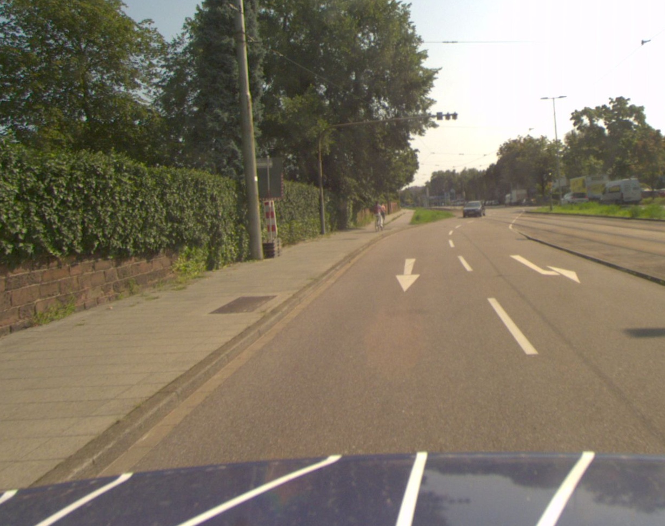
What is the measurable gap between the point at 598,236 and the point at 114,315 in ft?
45.9

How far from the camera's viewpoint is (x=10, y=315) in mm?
7186

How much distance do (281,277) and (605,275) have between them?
6.83 meters

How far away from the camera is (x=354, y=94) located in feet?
109

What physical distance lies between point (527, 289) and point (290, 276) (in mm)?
5590

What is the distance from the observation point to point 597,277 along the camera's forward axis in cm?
864

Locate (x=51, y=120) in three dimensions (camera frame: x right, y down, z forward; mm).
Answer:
(-10307, -5531, 20486)

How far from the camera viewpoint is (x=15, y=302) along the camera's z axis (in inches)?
286

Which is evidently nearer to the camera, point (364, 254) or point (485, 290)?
point (485, 290)

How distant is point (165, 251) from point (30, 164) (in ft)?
12.9

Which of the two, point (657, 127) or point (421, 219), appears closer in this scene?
point (421, 219)

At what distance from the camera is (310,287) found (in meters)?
9.90

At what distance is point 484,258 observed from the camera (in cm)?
1221

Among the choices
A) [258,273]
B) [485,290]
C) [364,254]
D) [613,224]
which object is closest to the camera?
[485,290]

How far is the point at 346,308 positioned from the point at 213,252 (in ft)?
18.2

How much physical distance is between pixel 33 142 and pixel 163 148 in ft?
21.9

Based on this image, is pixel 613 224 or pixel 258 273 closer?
pixel 258 273

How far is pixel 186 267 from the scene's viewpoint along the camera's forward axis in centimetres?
1162

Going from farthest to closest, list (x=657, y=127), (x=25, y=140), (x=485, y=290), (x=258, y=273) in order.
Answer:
(x=657, y=127) → (x=25, y=140) → (x=258, y=273) → (x=485, y=290)

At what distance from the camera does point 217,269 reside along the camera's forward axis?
12.8m

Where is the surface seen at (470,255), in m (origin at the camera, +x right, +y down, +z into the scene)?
(3.77, -0.19, 12.77)

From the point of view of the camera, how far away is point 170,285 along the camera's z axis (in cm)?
1080

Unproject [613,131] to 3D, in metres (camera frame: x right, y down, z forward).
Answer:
(30.99, -14.24, 48.16)
